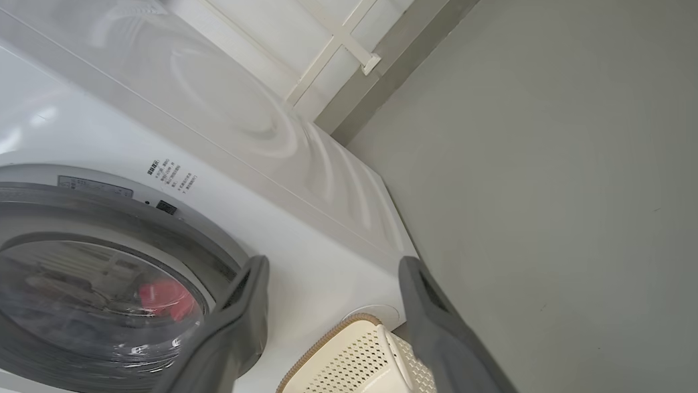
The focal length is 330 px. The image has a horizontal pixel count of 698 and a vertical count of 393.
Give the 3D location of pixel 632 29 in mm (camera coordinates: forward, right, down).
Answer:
(646, 507, -299)

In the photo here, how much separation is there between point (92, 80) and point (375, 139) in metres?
0.91

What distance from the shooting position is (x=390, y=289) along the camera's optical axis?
0.55 meters

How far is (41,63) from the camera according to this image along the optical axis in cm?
29.7

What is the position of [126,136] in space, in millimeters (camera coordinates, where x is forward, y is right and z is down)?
(341, -238, -65)

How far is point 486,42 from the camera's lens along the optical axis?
0.98m

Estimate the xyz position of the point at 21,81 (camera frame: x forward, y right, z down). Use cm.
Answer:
(29.5, -31.1, -11.2)

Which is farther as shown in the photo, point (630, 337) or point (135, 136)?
point (630, 337)

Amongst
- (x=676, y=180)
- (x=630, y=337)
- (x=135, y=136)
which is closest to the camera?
(x=135, y=136)

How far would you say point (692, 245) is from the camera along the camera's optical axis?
40.2 cm

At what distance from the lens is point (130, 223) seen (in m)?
0.35

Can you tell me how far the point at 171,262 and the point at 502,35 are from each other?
38.00 inches

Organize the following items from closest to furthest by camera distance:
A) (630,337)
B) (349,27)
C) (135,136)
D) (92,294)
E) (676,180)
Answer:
(135,136) < (630,337) < (676,180) < (92,294) < (349,27)

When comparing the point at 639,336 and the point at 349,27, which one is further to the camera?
the point at 349,27

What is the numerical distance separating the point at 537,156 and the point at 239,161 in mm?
537

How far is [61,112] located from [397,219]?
24.82 inches

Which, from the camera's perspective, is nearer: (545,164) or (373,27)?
(545,164)

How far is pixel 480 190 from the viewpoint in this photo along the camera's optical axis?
27.70 inches

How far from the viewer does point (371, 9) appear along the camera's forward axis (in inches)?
52.99

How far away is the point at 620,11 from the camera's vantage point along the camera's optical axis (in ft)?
2.25

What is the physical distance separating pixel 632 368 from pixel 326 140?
0.69m

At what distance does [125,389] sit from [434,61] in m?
1.21

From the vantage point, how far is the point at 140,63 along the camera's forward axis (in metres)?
0.43
